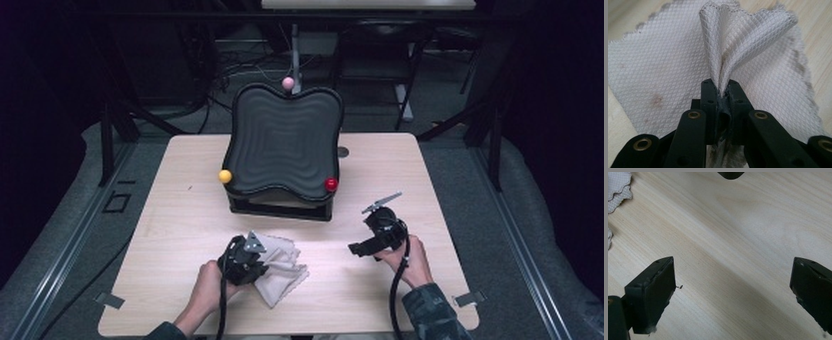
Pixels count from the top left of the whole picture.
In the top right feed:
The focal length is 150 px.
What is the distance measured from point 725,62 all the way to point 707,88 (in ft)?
0.07

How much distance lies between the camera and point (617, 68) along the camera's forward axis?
118mm

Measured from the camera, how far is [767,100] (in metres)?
0.10

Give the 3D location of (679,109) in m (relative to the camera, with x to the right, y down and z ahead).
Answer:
(-0.027, 0.017, 0.099)

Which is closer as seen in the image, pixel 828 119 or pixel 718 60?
pixel 718 60

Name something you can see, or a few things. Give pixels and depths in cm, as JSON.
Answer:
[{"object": "cloth", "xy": [663, 70], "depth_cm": 10.6}]

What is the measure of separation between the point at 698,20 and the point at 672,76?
2.01 inches

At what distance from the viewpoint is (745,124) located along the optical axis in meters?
0.08

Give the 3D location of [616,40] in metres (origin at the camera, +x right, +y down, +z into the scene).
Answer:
(-0.090, -0.038, 0.124)

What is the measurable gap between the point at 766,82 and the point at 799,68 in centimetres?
2.7

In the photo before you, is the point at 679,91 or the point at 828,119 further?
the point at 828,119

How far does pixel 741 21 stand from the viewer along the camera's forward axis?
11.0cm

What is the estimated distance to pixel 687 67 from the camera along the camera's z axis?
0.11 m

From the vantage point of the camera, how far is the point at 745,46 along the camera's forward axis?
3.89 inches

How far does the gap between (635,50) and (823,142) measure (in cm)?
13.1

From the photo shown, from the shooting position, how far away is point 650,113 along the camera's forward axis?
9.4 cm

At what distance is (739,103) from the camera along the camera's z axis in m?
0.08

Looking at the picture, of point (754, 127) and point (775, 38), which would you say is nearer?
point (754, 127)
